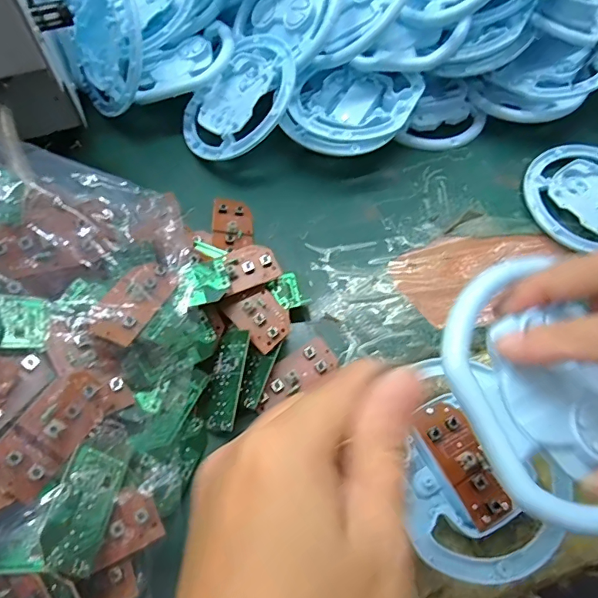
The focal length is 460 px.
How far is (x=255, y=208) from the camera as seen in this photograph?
356mm

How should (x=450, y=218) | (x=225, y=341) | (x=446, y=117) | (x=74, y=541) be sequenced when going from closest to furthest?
(x=74, y=541) → (x=225, y=341) → (x=450, y=218) → (x=446, y=117)

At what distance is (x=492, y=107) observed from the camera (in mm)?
401

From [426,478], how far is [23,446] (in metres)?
0.199

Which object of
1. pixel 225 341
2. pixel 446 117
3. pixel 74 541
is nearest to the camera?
pixel 74 541

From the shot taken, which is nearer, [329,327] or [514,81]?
[329,327]

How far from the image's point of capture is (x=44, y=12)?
0.281 metres

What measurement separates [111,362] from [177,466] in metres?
0.069

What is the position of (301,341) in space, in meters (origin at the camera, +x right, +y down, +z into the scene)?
(0.002, 0.028, 0.309)

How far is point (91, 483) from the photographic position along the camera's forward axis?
0.734 feet

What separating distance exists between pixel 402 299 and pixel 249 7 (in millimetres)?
279

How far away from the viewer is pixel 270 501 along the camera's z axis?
117 millimetres

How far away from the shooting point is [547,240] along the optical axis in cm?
35.4

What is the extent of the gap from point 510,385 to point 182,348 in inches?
7.03

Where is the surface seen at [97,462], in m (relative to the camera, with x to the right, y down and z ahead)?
(-0.099, 0.081, 0.229)

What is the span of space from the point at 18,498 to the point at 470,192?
0.359 meters

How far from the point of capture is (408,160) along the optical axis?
0.386 m

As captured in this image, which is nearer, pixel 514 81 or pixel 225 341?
pixel 225 341

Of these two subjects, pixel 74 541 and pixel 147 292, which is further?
pixel 147 292

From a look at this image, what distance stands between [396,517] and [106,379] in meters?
0.174

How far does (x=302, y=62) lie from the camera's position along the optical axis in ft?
1.146

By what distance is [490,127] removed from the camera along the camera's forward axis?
0.405 meters

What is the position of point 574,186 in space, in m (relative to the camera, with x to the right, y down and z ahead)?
(0.223, -0.091, 0.376)
